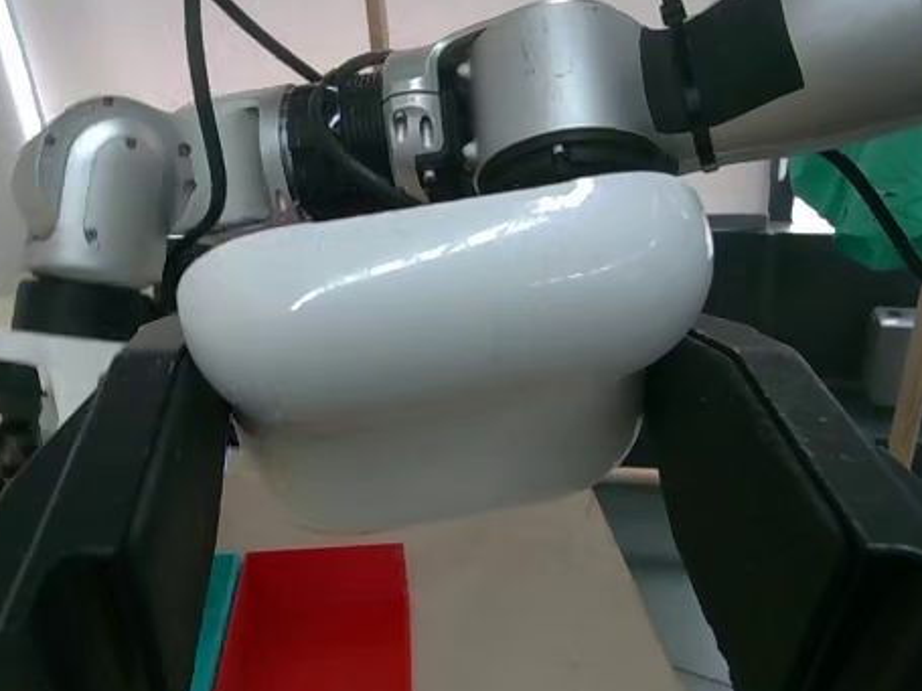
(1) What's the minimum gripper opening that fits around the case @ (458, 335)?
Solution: ~4.7 centimeters
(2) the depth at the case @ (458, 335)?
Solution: ~7.6 centimeters
